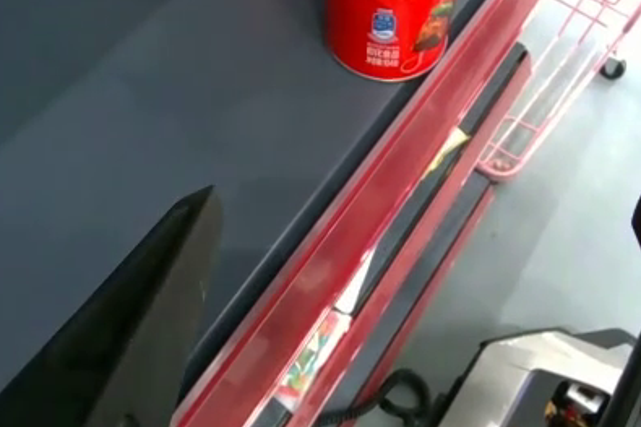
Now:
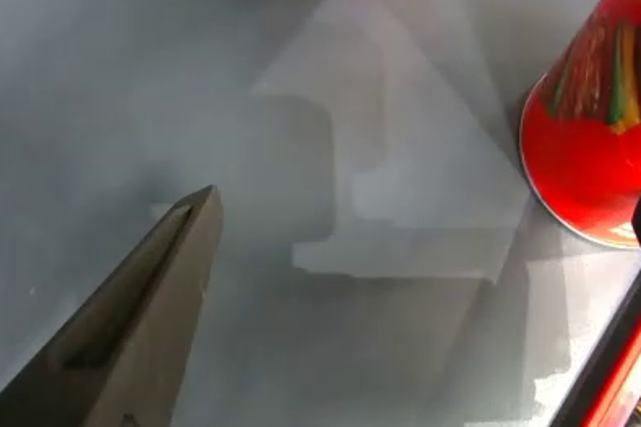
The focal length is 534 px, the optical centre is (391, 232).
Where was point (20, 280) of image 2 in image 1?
[27, 97]
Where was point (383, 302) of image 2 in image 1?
[249, 106]
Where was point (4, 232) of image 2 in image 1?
[19, 74]
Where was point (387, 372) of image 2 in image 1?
[249, 140]
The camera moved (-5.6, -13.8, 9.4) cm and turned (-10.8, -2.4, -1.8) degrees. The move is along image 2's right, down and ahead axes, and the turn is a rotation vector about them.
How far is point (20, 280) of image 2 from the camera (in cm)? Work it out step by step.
Match in image 1: (27, 97)
Lens distortion: small
Corrected for the turn = (27, 97) rotated by (10.8, 2.4, 1.8) degrees = (41, -23)
Parallax in y = -23 − 280 = -303 px
Pixels from centre = -23 − 232 = -255 px
Depth = (focal length × move down − pixels from centre × move ahead) / parallax = (534 × (-13.8) − (-255) × 9.4) / (-303) = (-7369.2 − (-2397)) / (-303) = -4972.2 / (-303) = 16.4 cm
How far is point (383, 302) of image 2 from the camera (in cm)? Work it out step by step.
Match in image 1: (249, 106)
Lens distortion: small
Corrected for the turn = (249, 106) rotated by (10.8, 2.4, 1.8) degrees = (270, -9)
Parallax in y = -9 − 302 = -311 px
Pixels from centre = -9 − 232 = -241 px
Depth = (focal length × move down − pixels from centre × move ahead) / parallax = (534 × (-13.8) − (-241) × 9.4) / (-311) = (-7369.2 − (-2265.4)) / (-311) = -5103.8 / (-311) = 16.4 cm
